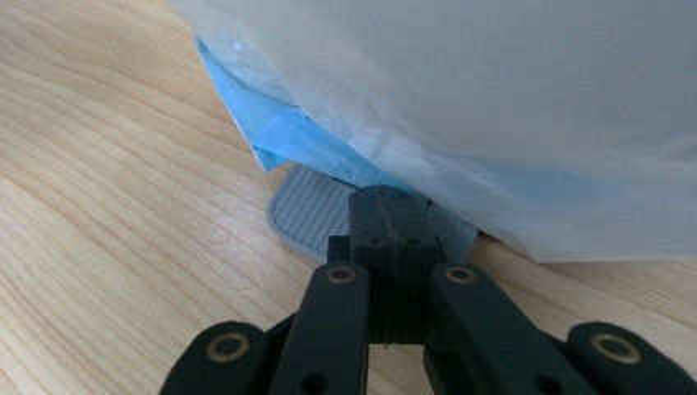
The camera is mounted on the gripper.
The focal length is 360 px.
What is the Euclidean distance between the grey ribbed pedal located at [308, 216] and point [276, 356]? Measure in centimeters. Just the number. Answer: 6.4
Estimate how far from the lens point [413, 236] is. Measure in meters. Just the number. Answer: 0.081
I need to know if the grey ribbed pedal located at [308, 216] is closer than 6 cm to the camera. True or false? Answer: false
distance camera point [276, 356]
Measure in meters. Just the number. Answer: 0.061
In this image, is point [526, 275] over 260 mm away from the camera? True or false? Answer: false
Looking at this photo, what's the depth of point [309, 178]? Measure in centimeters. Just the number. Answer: 12.9
